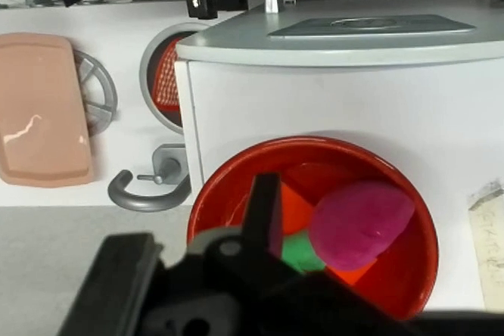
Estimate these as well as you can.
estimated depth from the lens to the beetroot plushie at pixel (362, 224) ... 32.7 cm
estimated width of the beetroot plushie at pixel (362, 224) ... 6.6 cm
